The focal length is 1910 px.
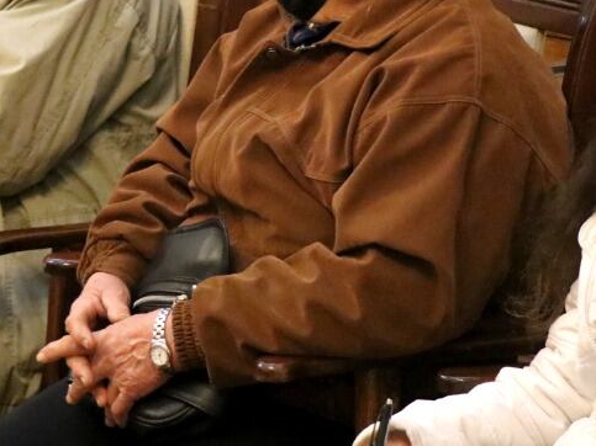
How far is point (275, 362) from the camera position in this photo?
209 cm

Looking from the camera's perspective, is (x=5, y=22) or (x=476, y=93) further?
(x=5, y=22)

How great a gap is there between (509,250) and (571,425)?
27cm

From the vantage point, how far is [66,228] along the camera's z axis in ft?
8.47

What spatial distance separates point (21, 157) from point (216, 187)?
385mm

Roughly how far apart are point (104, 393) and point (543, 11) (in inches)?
29.6

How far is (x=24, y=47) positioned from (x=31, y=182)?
0.20m

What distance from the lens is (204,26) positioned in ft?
11.7

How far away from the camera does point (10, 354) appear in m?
2.58

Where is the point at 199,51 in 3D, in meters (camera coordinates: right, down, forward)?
(-0.17, -0.30, 3.30)

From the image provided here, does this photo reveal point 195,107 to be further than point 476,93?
Yes

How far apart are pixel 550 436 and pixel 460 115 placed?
38 cm

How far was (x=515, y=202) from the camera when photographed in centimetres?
215

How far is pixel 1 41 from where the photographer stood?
2.61 metres

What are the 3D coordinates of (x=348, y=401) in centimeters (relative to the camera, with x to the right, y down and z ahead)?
(6, 20, 219)

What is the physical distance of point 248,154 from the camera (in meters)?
2.29

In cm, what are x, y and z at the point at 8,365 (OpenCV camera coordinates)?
(-39, 19, 258)

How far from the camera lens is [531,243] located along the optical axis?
2.18 metres

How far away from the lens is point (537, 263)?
6.88 feet

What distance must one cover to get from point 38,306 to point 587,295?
96 centimetres
